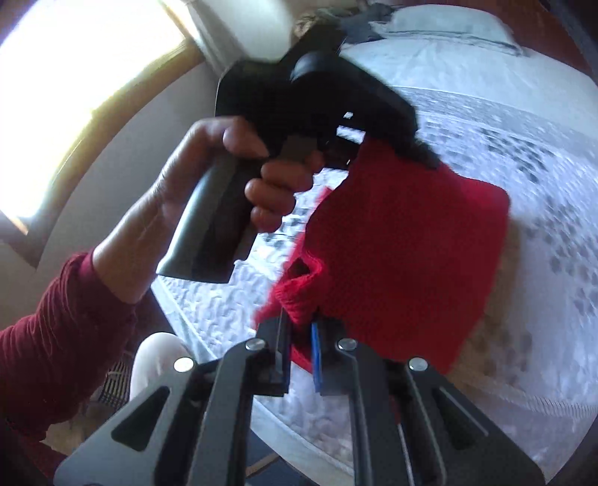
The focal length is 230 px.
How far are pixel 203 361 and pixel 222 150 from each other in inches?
12.87

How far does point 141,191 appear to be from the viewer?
1.010m

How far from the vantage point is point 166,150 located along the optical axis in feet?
3.366

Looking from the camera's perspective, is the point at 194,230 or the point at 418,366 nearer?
the point at 418,366

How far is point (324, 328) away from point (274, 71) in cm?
13.8

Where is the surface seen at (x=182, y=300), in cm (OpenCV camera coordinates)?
(-21.5, 9.9, 37.1)

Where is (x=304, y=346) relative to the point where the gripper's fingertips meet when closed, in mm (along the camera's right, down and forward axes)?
(1, 13, -23)

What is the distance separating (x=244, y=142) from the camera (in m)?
0.120

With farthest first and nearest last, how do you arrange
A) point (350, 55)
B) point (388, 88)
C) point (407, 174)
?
point (350, 55)
point (407, 174)
point (388, 88)

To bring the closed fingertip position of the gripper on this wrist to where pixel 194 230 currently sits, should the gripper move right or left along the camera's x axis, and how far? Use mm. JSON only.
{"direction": "left", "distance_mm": 60}

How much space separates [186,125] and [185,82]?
0.274 metres

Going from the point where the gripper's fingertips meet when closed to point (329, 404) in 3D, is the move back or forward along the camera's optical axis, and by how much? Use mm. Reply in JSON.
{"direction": "forward", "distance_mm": 78}

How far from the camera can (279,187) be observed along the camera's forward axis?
13.7 centimetres

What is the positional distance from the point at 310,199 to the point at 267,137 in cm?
26.5

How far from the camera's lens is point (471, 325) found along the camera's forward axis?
0.182 meters

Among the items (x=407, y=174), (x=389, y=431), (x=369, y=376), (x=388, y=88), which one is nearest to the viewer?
(x=389, y=431)

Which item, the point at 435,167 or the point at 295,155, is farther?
the point at 435,167

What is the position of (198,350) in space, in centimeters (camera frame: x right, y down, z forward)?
(-16.8, 17.2, 32.5)

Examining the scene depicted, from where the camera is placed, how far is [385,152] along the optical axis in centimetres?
17.1

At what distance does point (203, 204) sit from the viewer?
4.67 inches

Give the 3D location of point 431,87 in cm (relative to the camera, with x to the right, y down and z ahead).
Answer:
(38.6, -47.0, 47.3)

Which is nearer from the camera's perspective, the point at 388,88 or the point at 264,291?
the point at 388,88

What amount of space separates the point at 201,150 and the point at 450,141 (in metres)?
0.461

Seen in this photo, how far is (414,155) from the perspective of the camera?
0.559ft

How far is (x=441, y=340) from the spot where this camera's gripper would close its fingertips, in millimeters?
148

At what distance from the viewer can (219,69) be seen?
3.105 ft

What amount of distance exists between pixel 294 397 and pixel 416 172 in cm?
26.8
